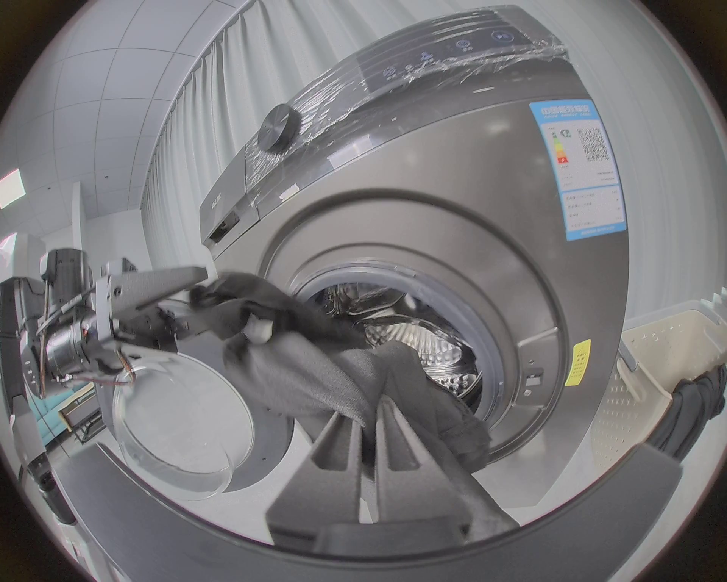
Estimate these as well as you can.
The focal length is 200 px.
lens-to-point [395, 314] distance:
550 millimetres
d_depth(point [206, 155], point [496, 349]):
809 millimetres
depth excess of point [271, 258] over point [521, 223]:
141 millimetres
